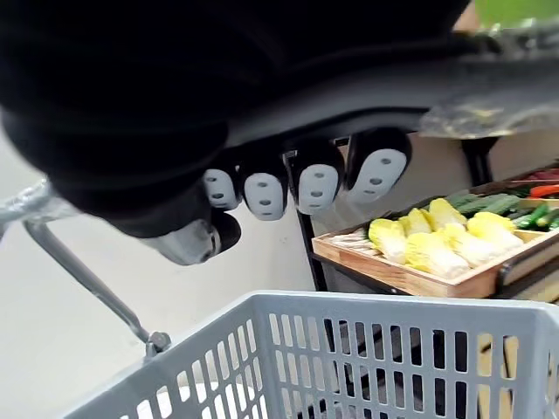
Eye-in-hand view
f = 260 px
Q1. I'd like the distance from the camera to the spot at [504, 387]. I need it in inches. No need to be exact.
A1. 8 in

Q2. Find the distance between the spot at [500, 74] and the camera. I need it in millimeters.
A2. 70 mm

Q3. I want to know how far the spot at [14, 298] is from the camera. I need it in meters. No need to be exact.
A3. 0.54 m

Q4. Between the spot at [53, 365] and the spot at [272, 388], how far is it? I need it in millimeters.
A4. 571 mm

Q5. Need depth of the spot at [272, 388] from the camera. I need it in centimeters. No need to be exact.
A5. 29 cm

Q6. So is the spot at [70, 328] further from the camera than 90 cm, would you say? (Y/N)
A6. N

